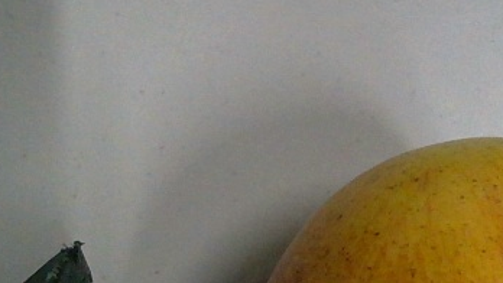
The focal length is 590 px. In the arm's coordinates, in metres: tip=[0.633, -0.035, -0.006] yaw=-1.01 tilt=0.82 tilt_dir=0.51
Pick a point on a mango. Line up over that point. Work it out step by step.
Mango: pixel (375, 277)
Where the gripper would land: (321, 271)
Gap right in the picture ~ 0.003 m
Gap up in the picture ~ -0.003 m
Picture right, in the arm's axes = (cos(yaw), sin(yaw)) = (cos(-1.01), sin(-1.01)) = (0.532, -0.847)
Picture up, in the arm's axes = (-sin(yaw), cos(yaw)) = (0.847, 0.532)
Move = gap right * picture right + gap up * picture up = 0.003 * (0.532, -0.847) + (-0.003) * (0.847, 0.532) = (-0.001, -0.004) m
New position = tip + move = (0.633, -0.035) + (-0.001, -0.004) = (0.632, -0.039) m
Distance to move = sqrt((-0.001)**2 + (-0.004)**2) = 0.004 m
Lined up to begin with (within 0.02 m)? 0.004 < 0.02, so yes
